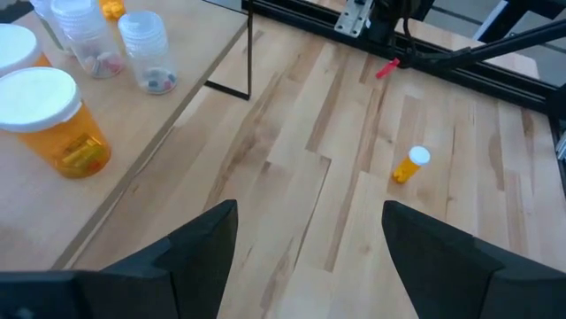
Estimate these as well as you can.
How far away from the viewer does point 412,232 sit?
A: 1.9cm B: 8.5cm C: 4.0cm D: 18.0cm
B: 8.5cm
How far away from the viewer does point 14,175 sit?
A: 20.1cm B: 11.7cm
A: 20.1cm
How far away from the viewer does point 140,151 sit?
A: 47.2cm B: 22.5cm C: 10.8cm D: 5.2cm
B: 22.5cm
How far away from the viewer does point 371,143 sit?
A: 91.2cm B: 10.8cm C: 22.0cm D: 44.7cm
D: 44.7cm
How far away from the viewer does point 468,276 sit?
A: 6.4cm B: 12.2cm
A: 6.4cm
